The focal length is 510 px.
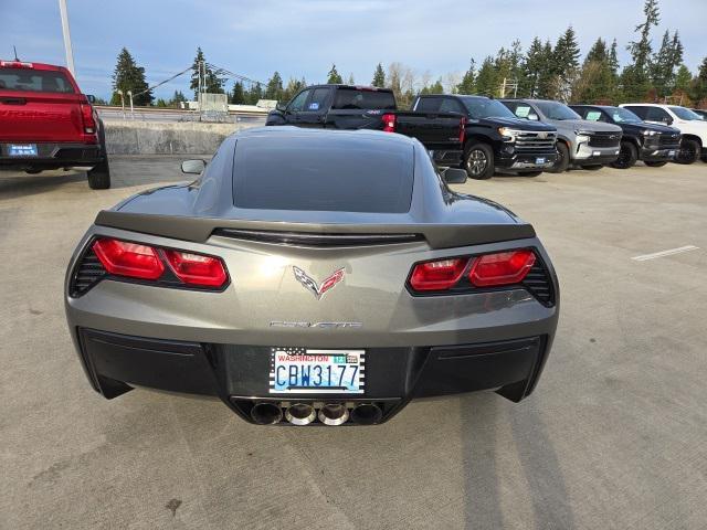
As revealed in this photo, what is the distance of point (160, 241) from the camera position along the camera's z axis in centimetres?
185

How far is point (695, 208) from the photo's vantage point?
9469 mm

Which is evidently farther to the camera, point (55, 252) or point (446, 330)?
point (55, 252)

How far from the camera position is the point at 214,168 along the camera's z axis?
254 cm

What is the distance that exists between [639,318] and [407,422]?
2.47 m

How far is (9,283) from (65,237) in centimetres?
150

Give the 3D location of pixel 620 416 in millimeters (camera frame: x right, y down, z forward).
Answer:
(1343, 764, 2580)

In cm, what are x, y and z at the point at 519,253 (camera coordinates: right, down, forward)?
(65, -5, 202)

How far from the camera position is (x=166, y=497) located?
1.92 metres

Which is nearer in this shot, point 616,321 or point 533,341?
point 533,341

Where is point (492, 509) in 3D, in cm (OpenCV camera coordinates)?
(52, 92, 193)

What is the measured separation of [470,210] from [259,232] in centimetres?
100

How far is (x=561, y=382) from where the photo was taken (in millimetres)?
2889

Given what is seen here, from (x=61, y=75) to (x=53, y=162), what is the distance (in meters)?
1.44

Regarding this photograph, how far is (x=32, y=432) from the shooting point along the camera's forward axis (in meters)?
2.25

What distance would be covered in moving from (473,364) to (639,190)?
1141 centimetres

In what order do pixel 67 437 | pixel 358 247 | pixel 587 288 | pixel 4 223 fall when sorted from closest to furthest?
pixel 358 247, pixel 67 437, pixel 587 288, pixel 4 223

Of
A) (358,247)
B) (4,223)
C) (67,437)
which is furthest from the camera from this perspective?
(4,223)

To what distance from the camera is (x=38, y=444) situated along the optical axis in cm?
217

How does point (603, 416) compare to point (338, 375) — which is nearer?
point (338, 375)

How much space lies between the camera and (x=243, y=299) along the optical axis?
177 centimetres

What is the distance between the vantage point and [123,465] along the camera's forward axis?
2072 mm

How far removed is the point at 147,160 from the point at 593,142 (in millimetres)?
11281
